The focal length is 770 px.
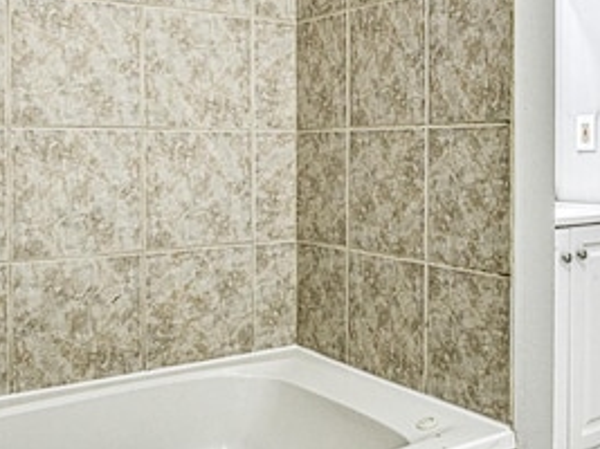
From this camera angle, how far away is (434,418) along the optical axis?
5.20 ft

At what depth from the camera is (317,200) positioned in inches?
80.5

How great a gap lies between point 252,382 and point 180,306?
26 cm

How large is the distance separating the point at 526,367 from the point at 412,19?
0.79m

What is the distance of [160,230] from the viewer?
6.32ft

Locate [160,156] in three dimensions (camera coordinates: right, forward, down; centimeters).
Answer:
(-33, 191, -17)

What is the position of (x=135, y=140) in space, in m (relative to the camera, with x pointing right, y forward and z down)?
(-0.38, 1.87, -0.20)

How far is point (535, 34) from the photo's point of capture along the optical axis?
1473 millimetres

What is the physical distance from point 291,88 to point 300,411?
2.76 ft

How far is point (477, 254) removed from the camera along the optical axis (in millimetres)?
1560

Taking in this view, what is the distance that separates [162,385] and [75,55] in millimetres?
791

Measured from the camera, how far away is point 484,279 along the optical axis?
5.08 ft

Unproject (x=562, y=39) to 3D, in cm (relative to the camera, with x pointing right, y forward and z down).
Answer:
(96, 269, -68)

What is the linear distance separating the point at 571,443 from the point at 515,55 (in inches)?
49.1

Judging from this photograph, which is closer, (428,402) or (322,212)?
(428,402)

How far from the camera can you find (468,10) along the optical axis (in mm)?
1542

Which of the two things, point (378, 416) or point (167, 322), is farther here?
point (167, 322)

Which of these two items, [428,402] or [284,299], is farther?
[284,299]

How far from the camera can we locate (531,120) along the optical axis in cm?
148

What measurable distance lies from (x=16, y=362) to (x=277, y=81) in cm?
92

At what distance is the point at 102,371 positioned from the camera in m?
1.89
